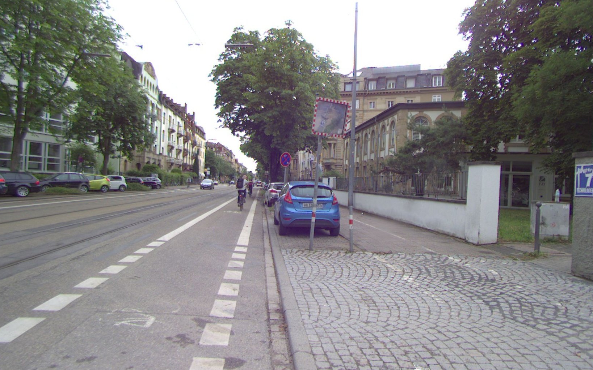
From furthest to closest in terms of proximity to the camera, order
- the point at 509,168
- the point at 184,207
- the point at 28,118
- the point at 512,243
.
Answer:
the point at 509,168
the point at 28,118
the point at 184,207
the point at 512,243

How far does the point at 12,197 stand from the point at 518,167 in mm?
32518

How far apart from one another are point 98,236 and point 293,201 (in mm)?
4609

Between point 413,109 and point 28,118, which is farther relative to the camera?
point 413,109

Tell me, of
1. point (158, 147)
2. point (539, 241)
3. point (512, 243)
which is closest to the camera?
point (512, 243)

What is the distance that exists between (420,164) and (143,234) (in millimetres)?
18640

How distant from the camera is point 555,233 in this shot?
30.8 feet

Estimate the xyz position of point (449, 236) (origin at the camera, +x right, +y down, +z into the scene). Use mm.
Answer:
(4044, 1299, 9520)

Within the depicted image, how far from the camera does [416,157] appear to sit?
23.1 m

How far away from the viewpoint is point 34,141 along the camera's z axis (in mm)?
37807

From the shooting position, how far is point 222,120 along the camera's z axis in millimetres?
41478

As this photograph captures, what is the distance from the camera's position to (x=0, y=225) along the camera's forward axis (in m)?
8.29

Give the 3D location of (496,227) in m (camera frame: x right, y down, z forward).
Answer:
(5.79, 1.19, 10.49)

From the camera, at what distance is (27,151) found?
33524mm

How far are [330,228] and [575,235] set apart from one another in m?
5.26

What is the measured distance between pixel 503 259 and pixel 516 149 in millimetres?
23556

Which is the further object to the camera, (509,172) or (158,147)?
(158,147)

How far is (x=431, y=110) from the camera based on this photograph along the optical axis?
28787 millimetres

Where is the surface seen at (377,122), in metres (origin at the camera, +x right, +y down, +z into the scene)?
(7.95, -5.92, 35.02)

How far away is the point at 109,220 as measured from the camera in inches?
398

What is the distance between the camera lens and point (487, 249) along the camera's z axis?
7.92 m

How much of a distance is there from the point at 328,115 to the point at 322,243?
279 centimetres

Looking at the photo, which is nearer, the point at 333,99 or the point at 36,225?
the point at 333,99
